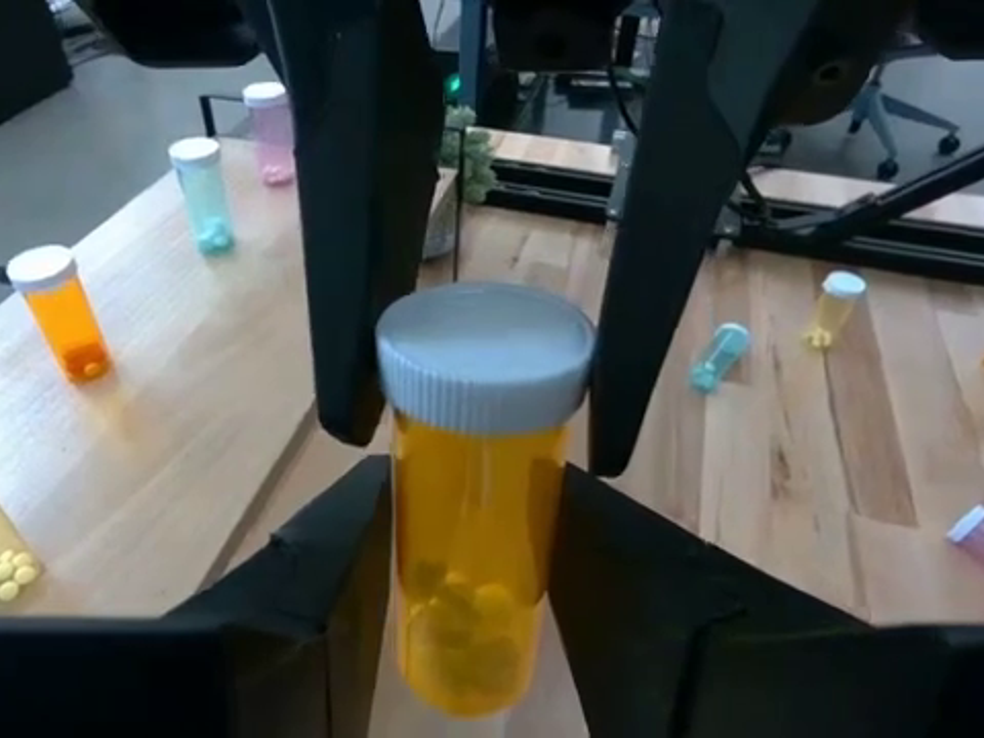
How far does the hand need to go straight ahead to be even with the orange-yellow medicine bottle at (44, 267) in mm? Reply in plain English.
Approx. 180 mm.
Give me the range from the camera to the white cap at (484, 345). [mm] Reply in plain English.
About 85 mm.
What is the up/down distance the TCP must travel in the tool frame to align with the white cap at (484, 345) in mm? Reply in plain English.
Just 30 mm up.
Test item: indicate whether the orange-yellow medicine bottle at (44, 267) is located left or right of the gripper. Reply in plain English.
I'm going with left.
